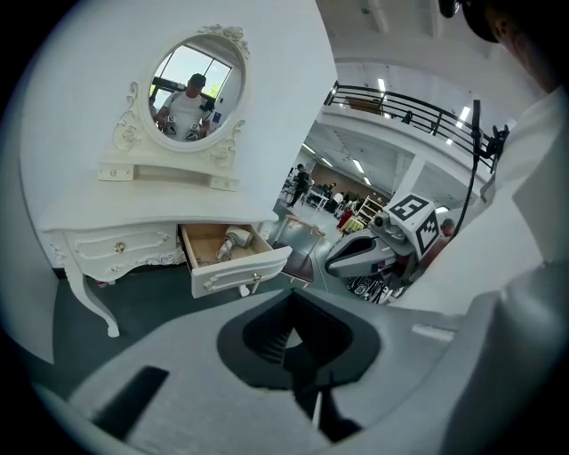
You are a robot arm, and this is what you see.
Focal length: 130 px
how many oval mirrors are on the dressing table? just one
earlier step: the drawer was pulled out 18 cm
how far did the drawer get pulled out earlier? 18 cm
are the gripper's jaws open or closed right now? i can't tell for sure from this view.
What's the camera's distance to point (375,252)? 7.2 inches.
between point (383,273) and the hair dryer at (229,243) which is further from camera The hair dryer at (229,243).
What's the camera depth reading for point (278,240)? 48.4 inches.
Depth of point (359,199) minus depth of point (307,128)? 143.7 inches.
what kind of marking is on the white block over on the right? it has black and white square patterns, like a fiducial marker.
